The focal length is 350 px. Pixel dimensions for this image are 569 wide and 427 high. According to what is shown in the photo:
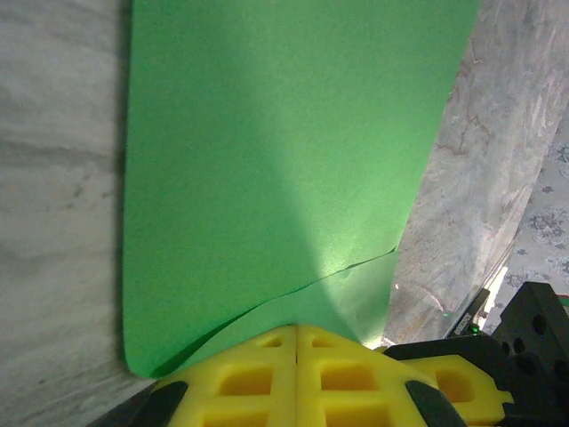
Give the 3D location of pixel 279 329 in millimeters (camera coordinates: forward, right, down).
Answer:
(86, -2, 28)

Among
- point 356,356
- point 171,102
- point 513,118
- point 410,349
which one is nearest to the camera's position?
point 171,102

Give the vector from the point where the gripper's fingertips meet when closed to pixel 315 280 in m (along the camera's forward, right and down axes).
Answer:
(0.001, 0.006, -0.017)

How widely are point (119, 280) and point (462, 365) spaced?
0.360ft

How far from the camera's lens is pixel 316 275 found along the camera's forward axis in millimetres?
93

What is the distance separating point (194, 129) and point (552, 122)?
47.0cm

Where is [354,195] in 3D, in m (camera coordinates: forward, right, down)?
(0.094, 0.018, -0.005)

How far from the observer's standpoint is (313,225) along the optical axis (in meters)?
0.08

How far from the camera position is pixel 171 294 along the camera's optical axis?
0.06m

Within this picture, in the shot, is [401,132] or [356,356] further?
[401,132]

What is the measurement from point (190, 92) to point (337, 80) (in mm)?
35

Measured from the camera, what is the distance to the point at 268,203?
0.228 ft

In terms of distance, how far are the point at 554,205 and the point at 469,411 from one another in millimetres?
597

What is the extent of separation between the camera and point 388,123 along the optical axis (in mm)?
94

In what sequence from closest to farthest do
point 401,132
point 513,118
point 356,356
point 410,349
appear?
point 356,356, point 401,132, point 410,349, point 513,118

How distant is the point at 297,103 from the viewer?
0.216 feet

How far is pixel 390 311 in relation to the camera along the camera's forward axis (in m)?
0.16

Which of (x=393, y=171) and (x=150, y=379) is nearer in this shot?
(x=150, y=379)

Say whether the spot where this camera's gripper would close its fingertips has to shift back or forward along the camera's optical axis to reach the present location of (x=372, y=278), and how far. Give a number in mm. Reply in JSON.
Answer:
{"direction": "forward", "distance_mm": 30}

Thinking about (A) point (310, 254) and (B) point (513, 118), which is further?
(B) point (513, 118)

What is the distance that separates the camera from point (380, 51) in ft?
0.26

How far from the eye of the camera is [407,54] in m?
0.09

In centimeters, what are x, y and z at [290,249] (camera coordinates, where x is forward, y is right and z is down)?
(8.0, 0.0, 0.8)

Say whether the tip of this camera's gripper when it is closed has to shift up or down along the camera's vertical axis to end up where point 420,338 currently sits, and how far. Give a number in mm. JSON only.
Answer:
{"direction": "down", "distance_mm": 52}

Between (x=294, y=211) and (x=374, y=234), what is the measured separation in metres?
0.04

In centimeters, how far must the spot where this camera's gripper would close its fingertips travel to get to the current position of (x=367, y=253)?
3.8

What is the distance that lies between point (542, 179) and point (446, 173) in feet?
1.74
